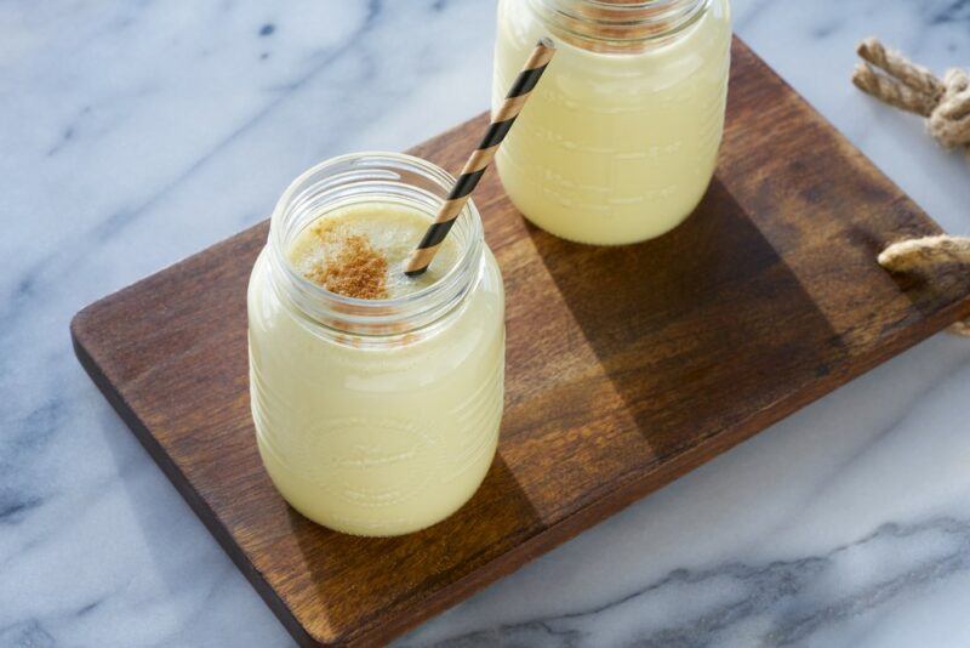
Taking its longest dimension, the glass jar at 375,364 measures about 0.122 m.
The true width of the jar rim at 388,306 is 0.064 m.
To grasp the glass jar at 375,364, the gripper must open about 0.080 m.
The true width of the black and white striped straw at 481,158 is 0.006 m.
